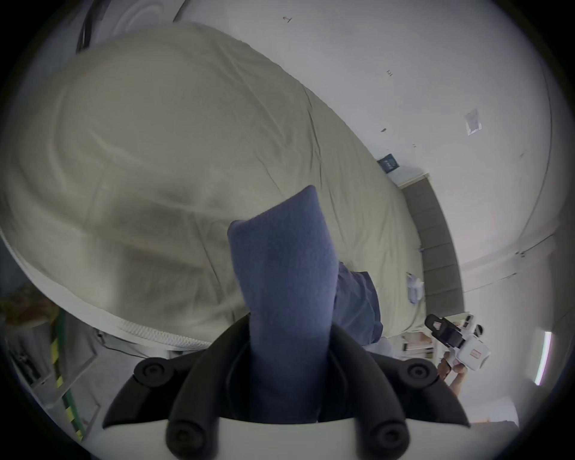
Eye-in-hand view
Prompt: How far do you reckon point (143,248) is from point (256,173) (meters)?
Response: Approx. 0.226 meters.

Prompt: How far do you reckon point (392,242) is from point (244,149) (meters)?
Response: Approx. 0.673 meters.

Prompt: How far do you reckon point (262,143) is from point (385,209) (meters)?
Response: Approx. 0.652 meters.

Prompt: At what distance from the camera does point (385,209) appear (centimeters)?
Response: Approx. 72.1 centimeters.

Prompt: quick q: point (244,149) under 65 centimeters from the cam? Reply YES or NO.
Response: YES.

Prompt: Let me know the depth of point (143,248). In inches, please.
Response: Approx. 6.3 inches.

